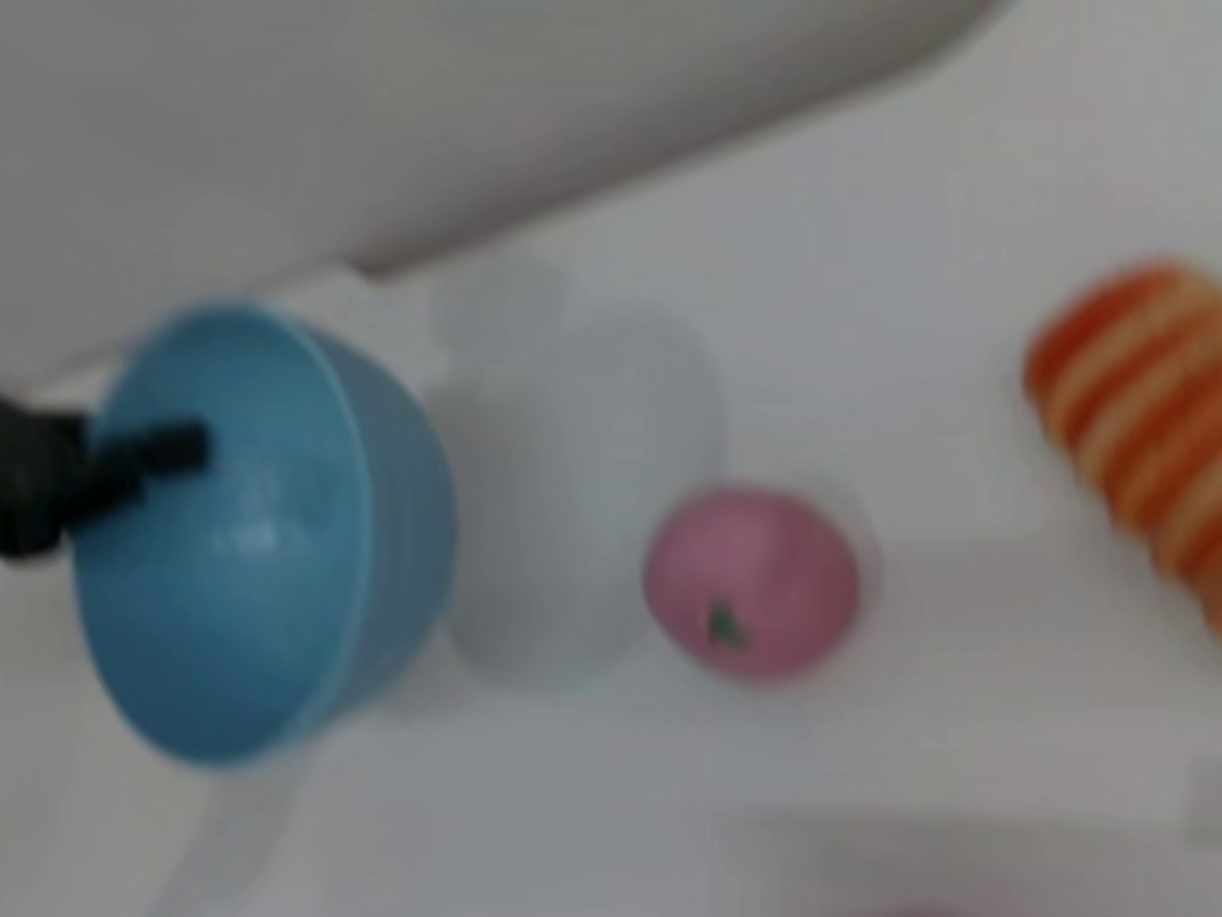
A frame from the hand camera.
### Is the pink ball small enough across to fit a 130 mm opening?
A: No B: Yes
B

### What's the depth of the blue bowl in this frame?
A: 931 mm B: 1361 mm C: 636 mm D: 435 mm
D

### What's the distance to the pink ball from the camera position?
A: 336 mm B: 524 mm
A

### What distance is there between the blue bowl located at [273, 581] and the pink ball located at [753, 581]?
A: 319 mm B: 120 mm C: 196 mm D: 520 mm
C

